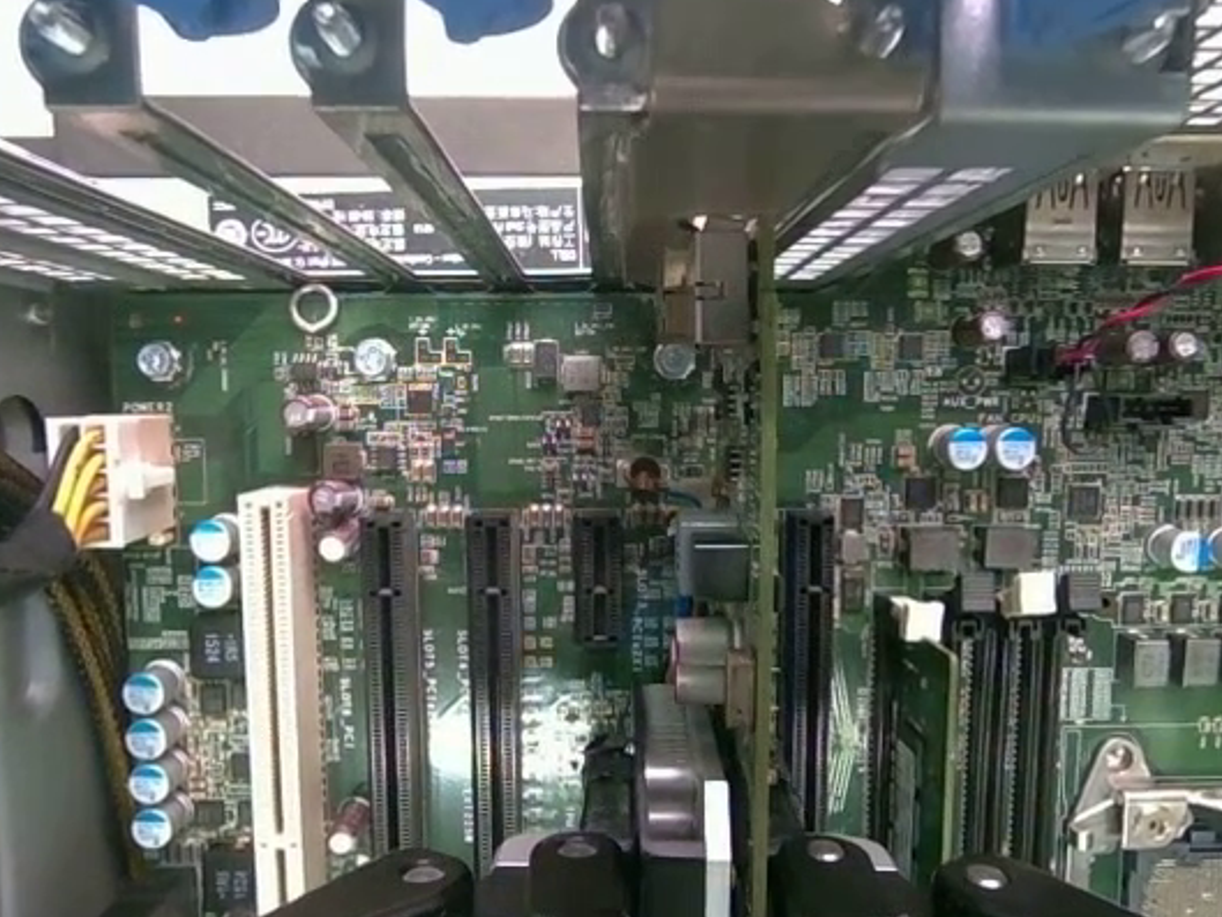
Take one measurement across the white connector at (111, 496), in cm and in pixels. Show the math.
Physical span ≈ 2.3 cm
Endpoints: (108, 417), (114, 548)
Span in the image = √((114 - 108)² + (548 - 417)²) = 131 px
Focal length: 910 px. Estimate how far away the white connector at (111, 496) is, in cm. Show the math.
Depth = focal length · physical span / span in the image = 910 · 2.3 / 131 = 16.0 cm
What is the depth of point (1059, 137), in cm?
7.4
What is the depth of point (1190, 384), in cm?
18.1
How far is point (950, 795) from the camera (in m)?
0.156
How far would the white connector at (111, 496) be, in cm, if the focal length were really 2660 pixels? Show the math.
Depth = focal length · physical span / span in the image = 2660 · 2.3 / 131 = 46.7 cm
